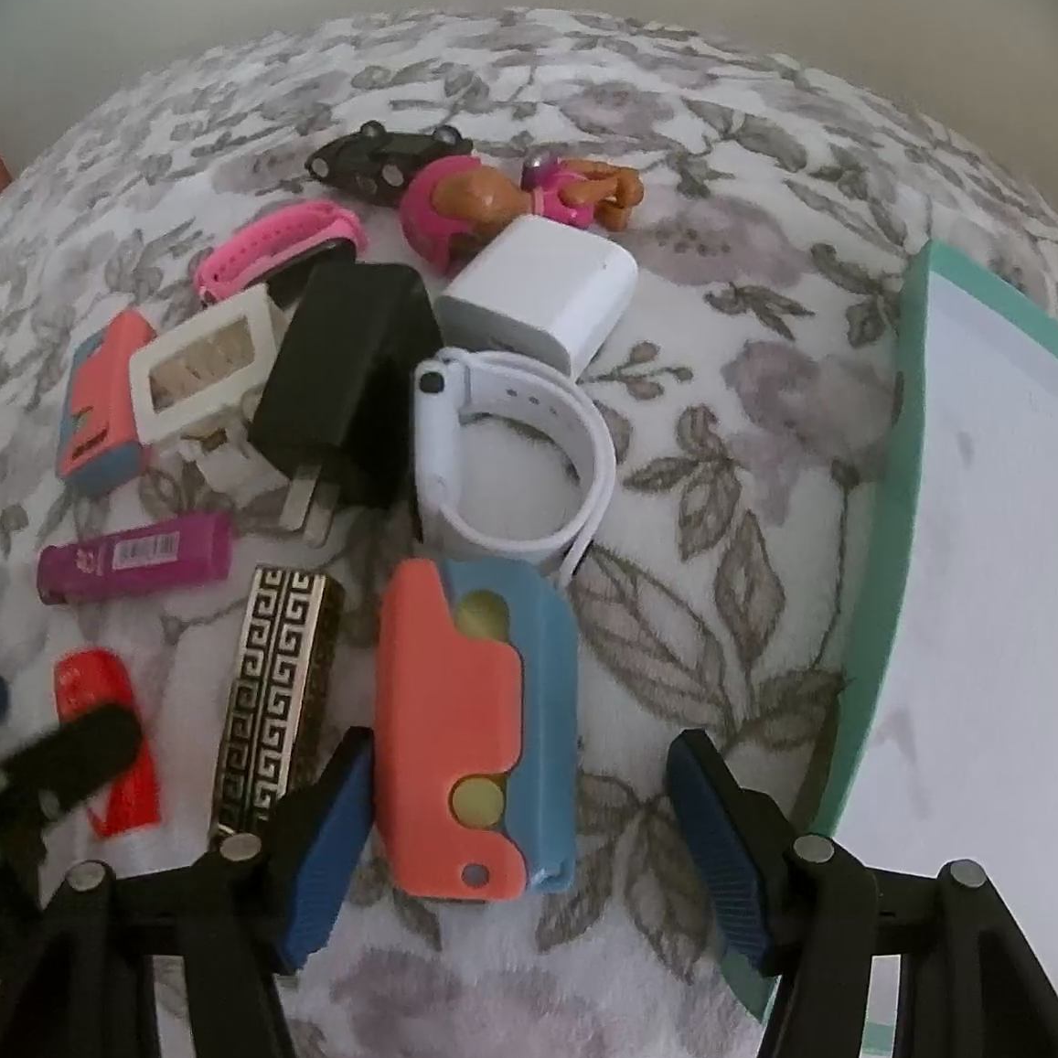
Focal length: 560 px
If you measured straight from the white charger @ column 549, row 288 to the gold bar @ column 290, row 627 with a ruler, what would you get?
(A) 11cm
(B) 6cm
A
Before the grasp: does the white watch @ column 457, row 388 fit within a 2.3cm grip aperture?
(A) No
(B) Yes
A
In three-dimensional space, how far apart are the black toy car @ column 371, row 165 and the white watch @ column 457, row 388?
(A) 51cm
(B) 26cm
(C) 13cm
C
